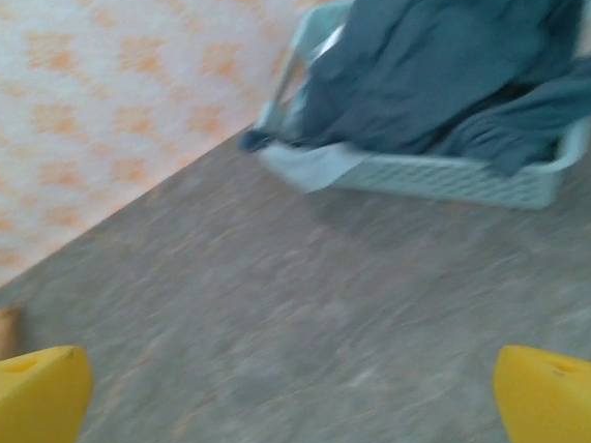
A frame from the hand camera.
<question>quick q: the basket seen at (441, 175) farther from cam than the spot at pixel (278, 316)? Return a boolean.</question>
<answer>false</answer>
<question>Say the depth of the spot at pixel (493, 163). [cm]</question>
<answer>approx. 29.9 centimetres</answer>
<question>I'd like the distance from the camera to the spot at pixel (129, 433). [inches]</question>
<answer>approx. 17.7 inches</answer>
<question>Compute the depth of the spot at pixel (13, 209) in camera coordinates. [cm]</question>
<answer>approx. 58.9 centimetres</answer>
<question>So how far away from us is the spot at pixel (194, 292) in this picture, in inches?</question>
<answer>approx. 19.4 inches</answer>
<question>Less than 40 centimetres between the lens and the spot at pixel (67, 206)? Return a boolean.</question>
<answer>false</answer>
